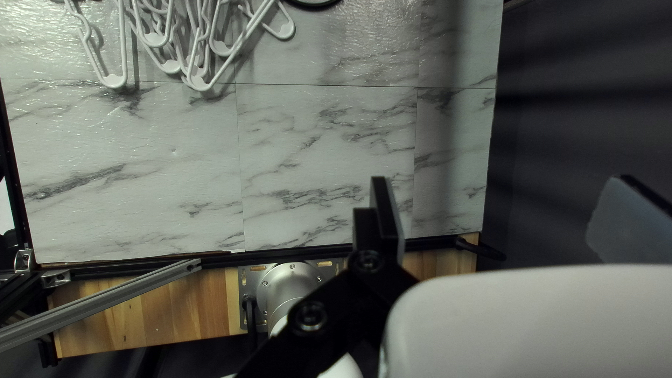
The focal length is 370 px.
[request] Depth to the spot at (554, 190), please. Use cm. Number only.
[reply] 72.5
[request] What's the depth of the spot at (487, 91) in this frame, in cm? Number only.
[reply] 69.1
[request] The spot at (649, 327) and the spot at (165, 103): which is further from the camera?
[reply] spot at (165, 103)
[request] distance from camera to the spot at (362, 205), in cm? Number only.
[reply] 67.9
[request] Is the spot at (459, 238) nearer to the camera than the spot at (384, 49), or the other way round?
[reply] spot at (384, 49)
[request] Using depth, how far is the spot at (459, 238) from the spot at (165, 103), in cm? Number only.
[reply] 57.9
